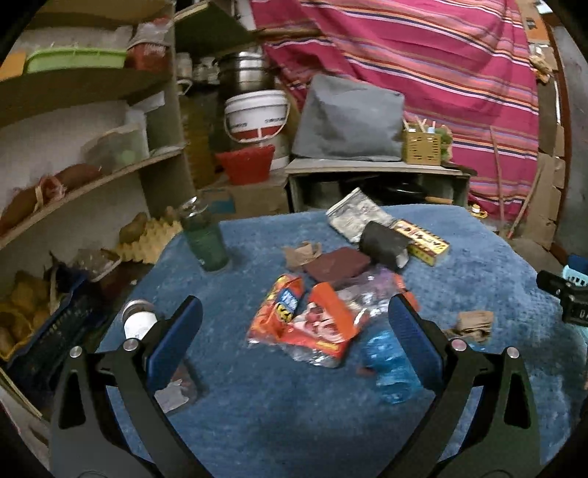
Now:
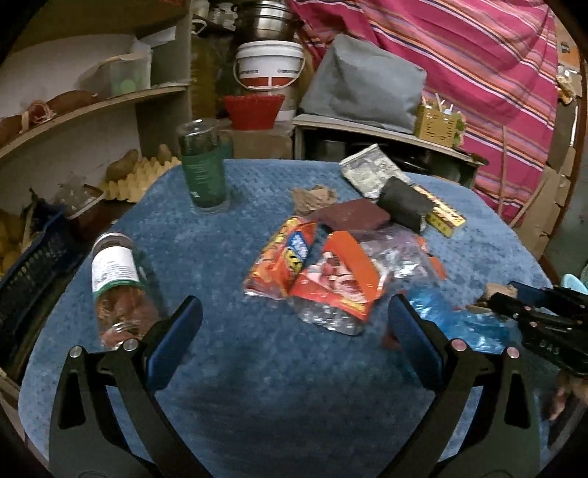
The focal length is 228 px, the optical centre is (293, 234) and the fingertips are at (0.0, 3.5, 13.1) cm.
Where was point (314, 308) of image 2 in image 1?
[303, 349]
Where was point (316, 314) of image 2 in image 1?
[304, 354]
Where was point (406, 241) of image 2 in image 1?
[384, 281]
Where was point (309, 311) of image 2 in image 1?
[299, 352]
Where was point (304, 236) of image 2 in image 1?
[292, 291]
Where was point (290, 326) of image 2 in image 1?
[284, 364]
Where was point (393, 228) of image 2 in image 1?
[373, 270]
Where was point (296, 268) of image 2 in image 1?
[287, 318]
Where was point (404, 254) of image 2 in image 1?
[380, 294]
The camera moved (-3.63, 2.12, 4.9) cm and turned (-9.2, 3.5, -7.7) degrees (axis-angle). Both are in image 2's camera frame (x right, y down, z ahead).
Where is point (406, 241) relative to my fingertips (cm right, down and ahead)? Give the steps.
Match in image 1: (384, 281)
Lens distortion: too large to triangulate
Depth: about 23.1 cm
Right of the camera: about 12.5 cm
Down from the camera: about 0.8 cm
Offset = (right, down, depth) - fingertips = (12.5, 0.8, 23.1) - (0.0, 3.5, 13.1) = (12.5, -2.7, 10.0) cm
Between the fingers? no
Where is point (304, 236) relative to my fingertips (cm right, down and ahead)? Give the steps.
Match in image 1: (292, 291)
Lens distortion: small
Without the rotation = (292, 291) rotated by (9.2, -3.5, 7.7) degrees = (273, 252)
Parallax in x = 273 - 304 = -31 px
Pixels from centre = 273 - 293 = -20 px
Depth = (focal length * move right - pixels from centre * move ahead) / parallax = (228 * (-3.63) - (-20) * 4.9) / (-31) = (-827.64 - (-98)) / (-31) = -729.64 / (-31) = 23.5 cm
Right of the camera = (x - centre x) * depth / focal length = (304 - 293) * 23.5 / 228 = 1.1 cm
Down from the camera = (y - centre y) * depth / focal length = (236 - 234) * 23.5 / 228 = 0.2 cm
Offset = (right, down, depth) - fingertips = (1.1, 0.2, 23.5) - (0.0, 3.5, 13.1) = (1.1, -3.3, 10.4) cm
Between the fingers? no
